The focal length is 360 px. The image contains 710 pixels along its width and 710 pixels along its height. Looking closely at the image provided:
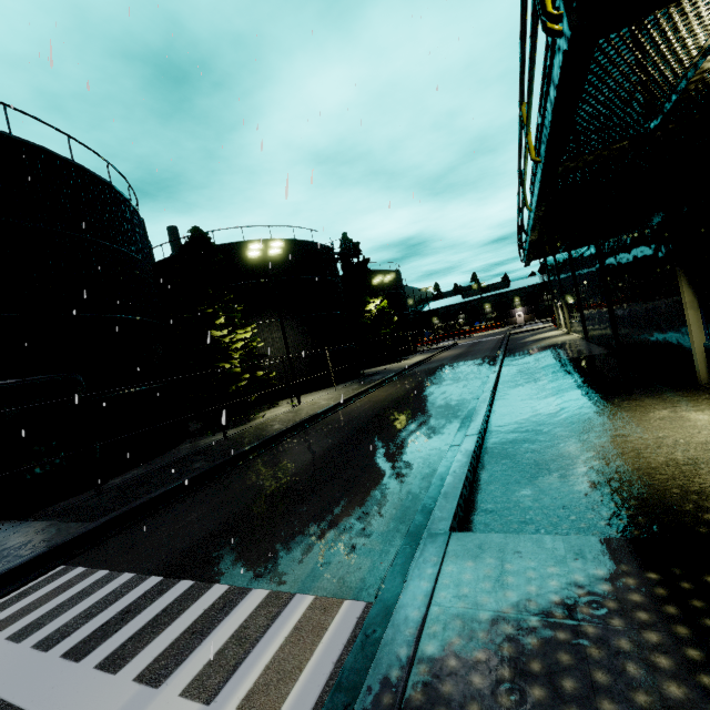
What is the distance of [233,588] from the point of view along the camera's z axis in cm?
486

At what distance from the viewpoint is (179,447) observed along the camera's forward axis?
16141mm

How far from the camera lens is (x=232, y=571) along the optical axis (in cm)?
528

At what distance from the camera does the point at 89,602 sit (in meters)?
5.29

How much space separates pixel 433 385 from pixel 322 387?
1181 centimetres

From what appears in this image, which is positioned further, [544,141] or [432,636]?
[544,141]

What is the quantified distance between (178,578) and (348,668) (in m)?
3.52

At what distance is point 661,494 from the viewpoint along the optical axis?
16.0ft

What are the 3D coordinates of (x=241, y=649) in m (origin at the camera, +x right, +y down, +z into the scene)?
(-1.21, 3.12, 3.76)

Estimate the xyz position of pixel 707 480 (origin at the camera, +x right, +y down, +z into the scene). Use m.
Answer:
(4.77, 1.71, 4.81)

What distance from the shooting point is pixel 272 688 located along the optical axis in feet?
10.6

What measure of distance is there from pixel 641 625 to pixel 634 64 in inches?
218

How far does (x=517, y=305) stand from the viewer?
257ft

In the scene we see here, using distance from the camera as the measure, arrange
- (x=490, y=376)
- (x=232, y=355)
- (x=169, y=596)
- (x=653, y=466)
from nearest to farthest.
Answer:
(x=169, y=596) → (x=653, y=466) → (x=490, y=376) → (x=232, y=355)

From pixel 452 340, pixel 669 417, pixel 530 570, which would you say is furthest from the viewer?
pixel 452 340

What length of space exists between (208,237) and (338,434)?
1819 cm

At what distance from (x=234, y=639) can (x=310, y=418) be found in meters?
11.8

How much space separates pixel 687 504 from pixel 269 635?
210 inches

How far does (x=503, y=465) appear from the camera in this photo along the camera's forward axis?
24.3 ft

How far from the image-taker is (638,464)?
18.9 feet

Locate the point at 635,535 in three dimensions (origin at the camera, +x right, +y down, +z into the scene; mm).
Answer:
(3449, 2220, 4371)

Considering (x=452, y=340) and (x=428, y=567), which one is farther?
(x=452, y=340)

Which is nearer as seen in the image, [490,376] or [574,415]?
[574,415]
